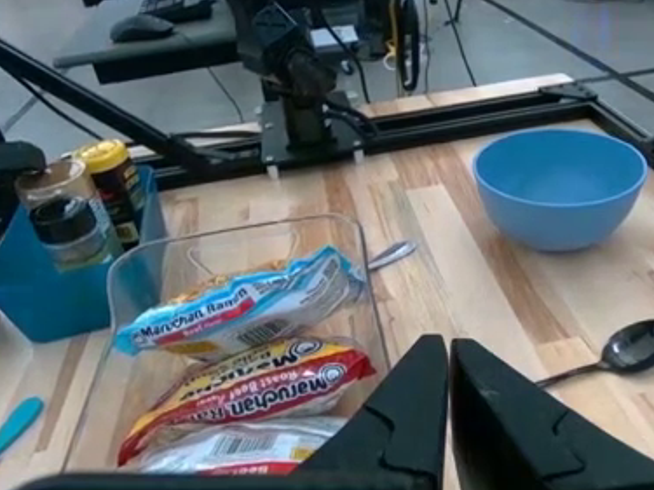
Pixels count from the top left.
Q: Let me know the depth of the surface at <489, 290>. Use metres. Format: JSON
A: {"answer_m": 0.470}
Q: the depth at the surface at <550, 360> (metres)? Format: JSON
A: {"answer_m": 0.393}
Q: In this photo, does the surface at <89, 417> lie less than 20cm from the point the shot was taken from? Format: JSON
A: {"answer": false}
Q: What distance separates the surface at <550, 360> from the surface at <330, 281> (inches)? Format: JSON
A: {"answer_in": 7.1}
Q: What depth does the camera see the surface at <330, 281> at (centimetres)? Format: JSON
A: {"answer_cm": 33.6}
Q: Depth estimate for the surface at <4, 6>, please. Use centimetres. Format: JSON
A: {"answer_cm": 475.6}
